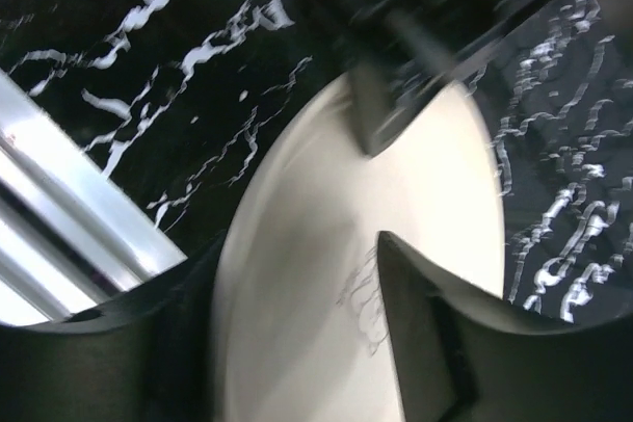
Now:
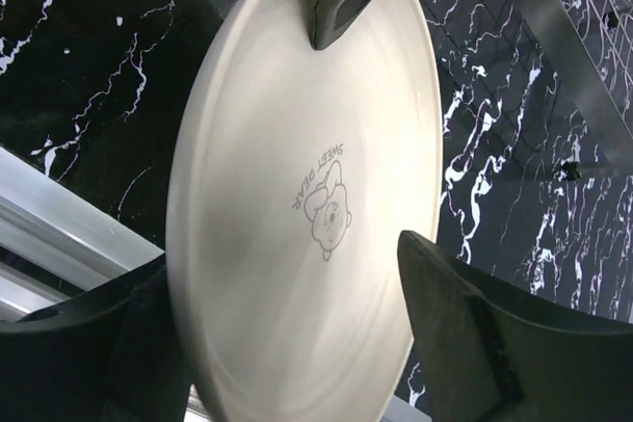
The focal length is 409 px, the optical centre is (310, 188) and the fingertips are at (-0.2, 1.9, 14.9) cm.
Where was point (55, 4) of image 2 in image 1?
[194, 78]
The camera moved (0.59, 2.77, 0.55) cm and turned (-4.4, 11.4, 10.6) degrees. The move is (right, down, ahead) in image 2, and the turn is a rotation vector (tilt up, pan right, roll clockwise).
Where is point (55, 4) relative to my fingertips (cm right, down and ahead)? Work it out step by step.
Match in image 1: (194, 78)
Lens distortion: small
Corrected for the turn = (194, 78) rotated by (4.4, -11.4, -10.6) degrees = (72, 66)
Disparity in y = 66 - 4 = 62 px
Pixels from centre = 66 - 188 = -122 px
Depth = (focal length * move down - pixels from centre * move ahead) / disparity = (409 * 2.77 - (-122) * 0.55) / 62 = (1132.93 - (-67.1)) / 62 = 1200.03 / 62 = 19.4 cm
Right of the camera ~ -12.3 cm
Down from the camera ~ -8.9 cm
From the fingertips = (right, down, depth) - fingertips = (-12.3, -8.9, 19.4) - (-0.2, 1.9, 14.9) = (-12.1, -10.8, 4.5) cm
If I closed now, would that point be between the fingertips? no
